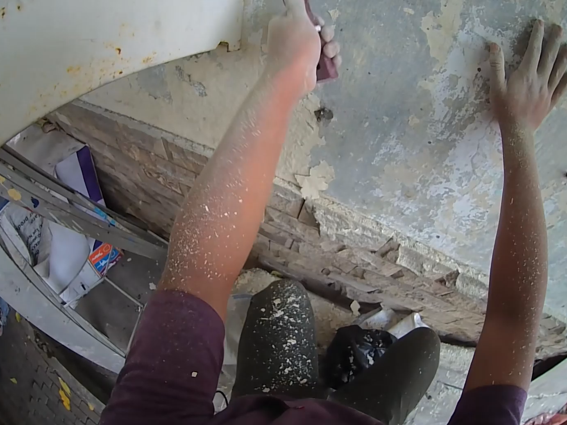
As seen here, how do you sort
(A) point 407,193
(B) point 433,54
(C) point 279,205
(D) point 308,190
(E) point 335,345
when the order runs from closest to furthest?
(B) point 433,54 → (A) point 407,193 → (D) point 308,190 → (C) point 279,205 → (E) point 335,345

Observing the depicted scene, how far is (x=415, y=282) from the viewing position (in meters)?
0.621

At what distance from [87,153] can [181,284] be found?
116.8 centimetres

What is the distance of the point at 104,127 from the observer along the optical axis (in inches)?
26.79

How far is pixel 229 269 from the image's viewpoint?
0.243 m

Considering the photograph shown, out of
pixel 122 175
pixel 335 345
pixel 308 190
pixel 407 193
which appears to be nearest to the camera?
pixel 407 193

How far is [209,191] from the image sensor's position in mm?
217

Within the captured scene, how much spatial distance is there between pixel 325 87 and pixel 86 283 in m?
1.654

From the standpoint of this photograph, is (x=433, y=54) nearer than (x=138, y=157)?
Yes

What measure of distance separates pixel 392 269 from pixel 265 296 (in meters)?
0.342

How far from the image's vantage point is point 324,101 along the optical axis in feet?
1.142

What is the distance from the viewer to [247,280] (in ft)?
2.981

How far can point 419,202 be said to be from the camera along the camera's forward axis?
0.425 metres

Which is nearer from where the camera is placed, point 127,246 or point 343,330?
point 127,246

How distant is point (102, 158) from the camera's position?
94.9 cm

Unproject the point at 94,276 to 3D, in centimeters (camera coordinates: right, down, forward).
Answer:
(-122.6, 42.5, 126.4)

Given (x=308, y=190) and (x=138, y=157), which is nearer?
(x=308, y=190)

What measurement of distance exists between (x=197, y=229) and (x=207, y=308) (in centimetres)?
7.3

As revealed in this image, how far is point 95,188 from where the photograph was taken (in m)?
1.068

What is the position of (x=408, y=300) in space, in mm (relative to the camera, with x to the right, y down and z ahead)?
(433, 306, 760)

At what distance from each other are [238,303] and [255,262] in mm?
353

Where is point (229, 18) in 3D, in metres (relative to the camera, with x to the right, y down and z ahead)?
(-0.066, -0.241, 0.240)

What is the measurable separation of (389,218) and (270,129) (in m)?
0.379
